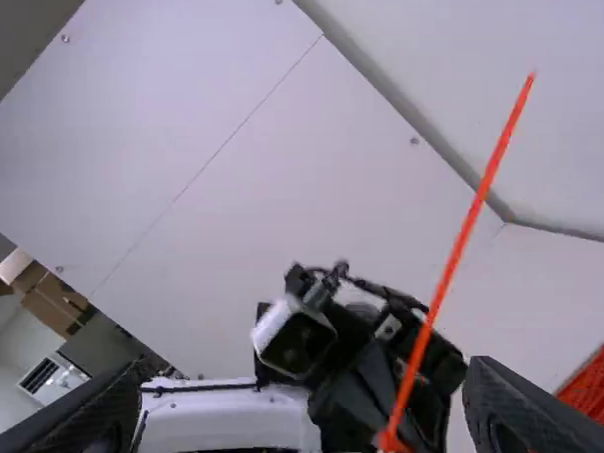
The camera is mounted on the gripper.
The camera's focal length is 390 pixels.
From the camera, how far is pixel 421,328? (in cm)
26.2 cm.

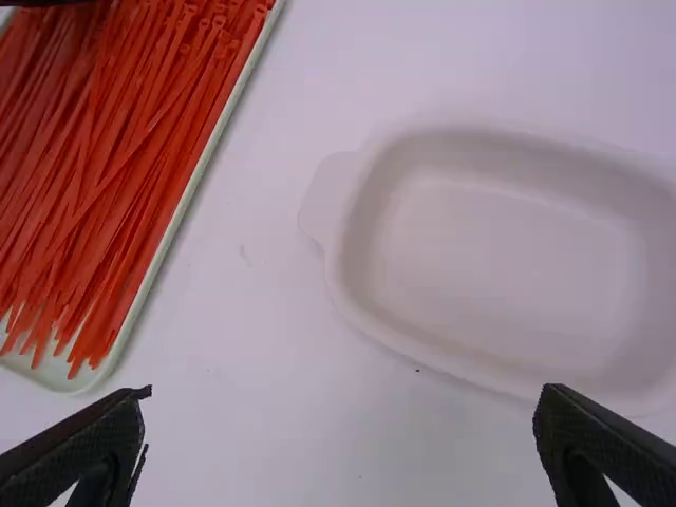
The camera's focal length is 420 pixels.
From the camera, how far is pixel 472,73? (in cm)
30.0 cm.

